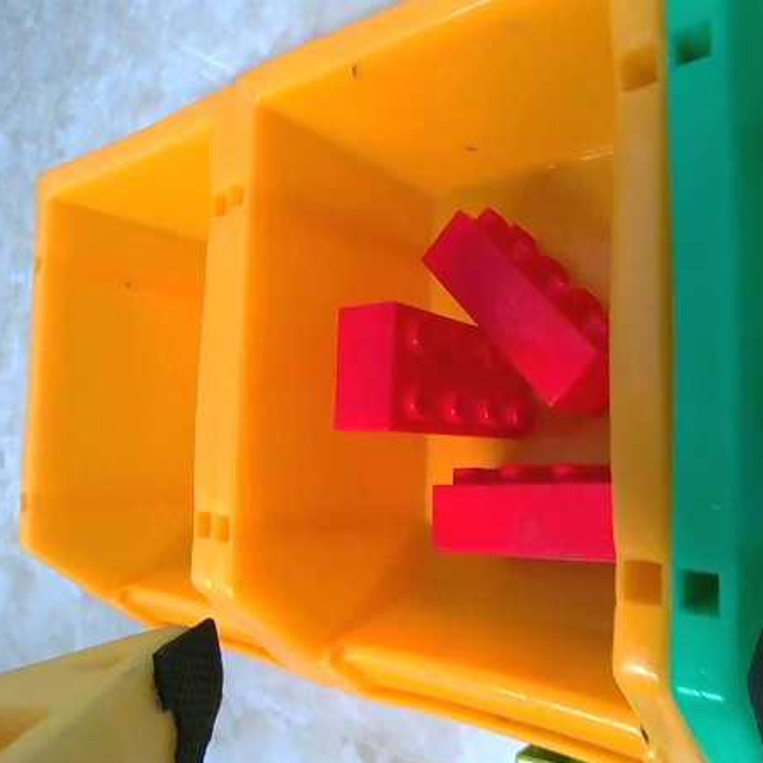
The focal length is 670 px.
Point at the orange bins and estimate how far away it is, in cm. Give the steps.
Pixel: (110, 373)
Edges: (113, 146), (114, 607)
Size in pixels = sqrt((114 - 113)^2 + (607 - 146)^2) = 461 px
True size ≈ 17.1 cm
Depth = focal length * true size / size in pixels = 670 * 17.1 / 461 = 24.9 cm
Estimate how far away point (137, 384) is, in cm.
26.2
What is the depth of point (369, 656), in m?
0.187
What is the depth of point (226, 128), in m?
0.182
